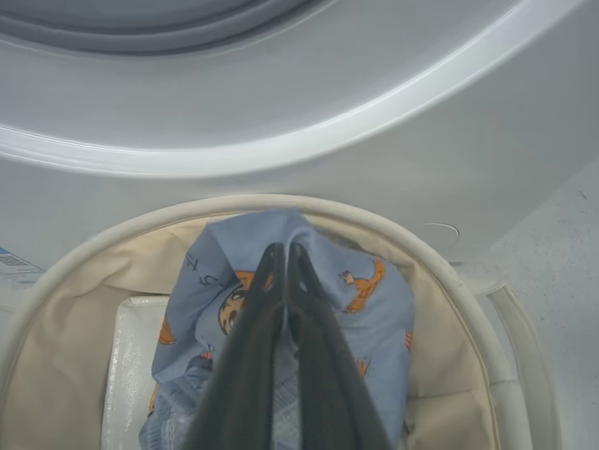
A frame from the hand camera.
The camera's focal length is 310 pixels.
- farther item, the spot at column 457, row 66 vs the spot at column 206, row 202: The spot at column 206, row 202
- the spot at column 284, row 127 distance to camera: 20.1 cm
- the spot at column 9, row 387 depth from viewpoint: 18.8 cm
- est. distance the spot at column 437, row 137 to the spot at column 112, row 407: 33.2 cm
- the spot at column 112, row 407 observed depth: 26.0 cm
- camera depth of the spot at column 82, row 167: 21.2 cm
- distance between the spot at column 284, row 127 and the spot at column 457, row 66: 10.5 cm
